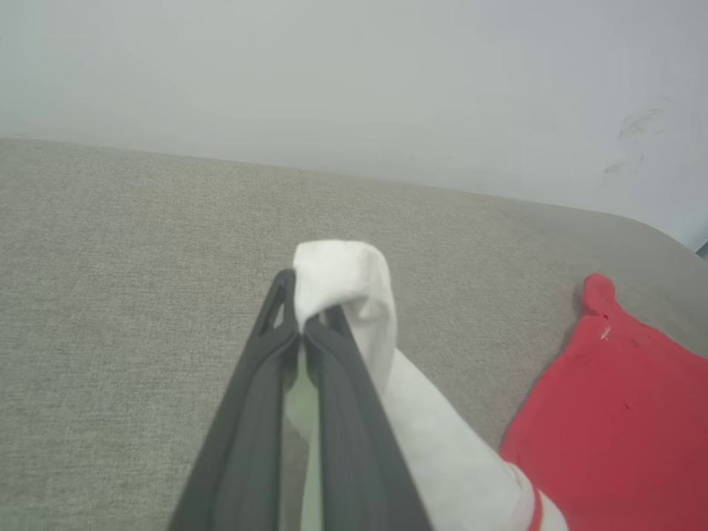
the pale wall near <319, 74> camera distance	51.0 centimetres
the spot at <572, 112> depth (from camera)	65.3 centimetres
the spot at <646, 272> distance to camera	43.6 centimetres
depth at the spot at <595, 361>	27.7 centimetres
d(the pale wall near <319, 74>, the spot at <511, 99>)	32.6 centimetres
